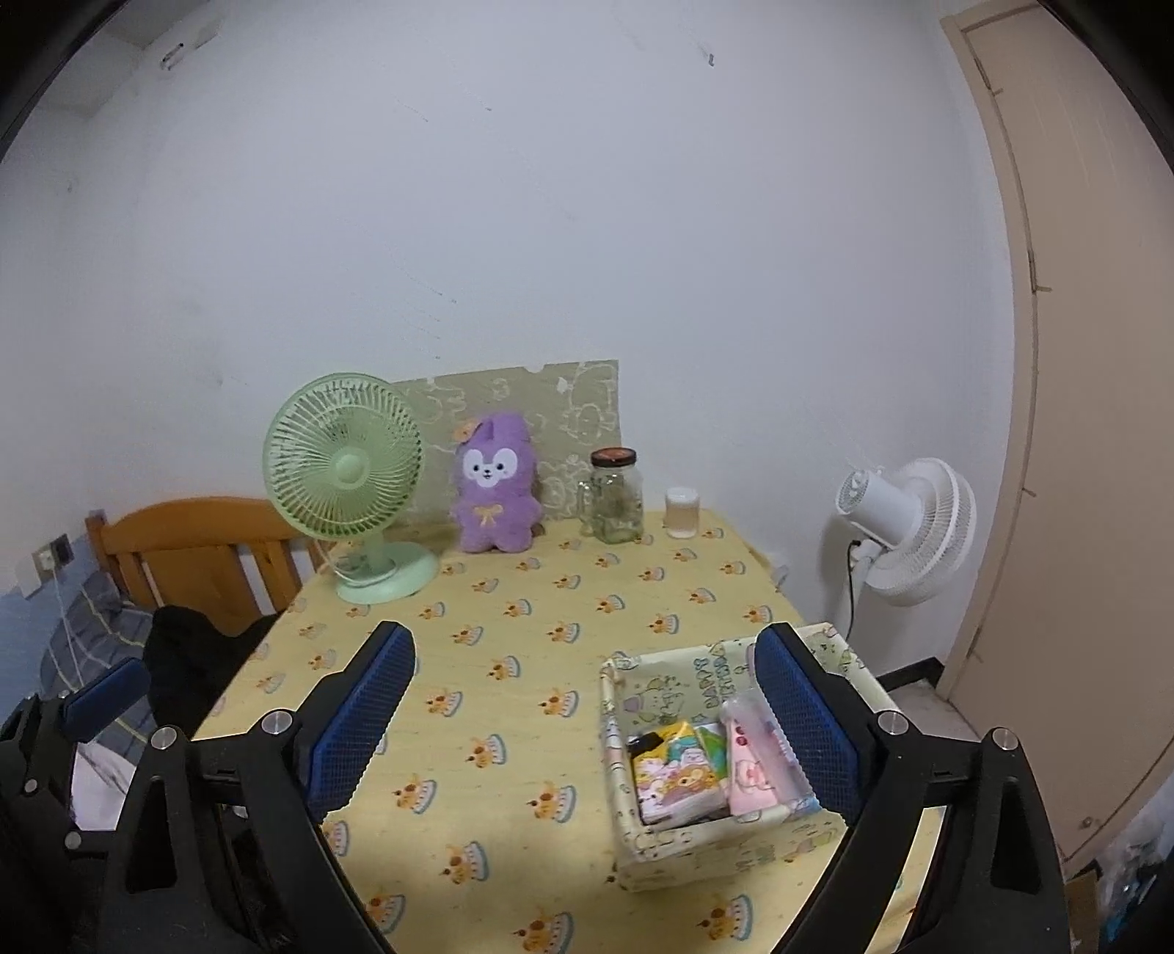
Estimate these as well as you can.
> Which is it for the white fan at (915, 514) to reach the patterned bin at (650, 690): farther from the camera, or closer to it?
closer
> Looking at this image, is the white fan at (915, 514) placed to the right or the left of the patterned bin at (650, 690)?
right
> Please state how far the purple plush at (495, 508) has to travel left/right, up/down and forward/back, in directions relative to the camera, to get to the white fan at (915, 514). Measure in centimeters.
72.6 right, 1.3 down, 4.0 back
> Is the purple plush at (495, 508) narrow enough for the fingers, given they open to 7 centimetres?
No
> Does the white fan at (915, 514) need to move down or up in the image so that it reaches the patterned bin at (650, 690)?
down
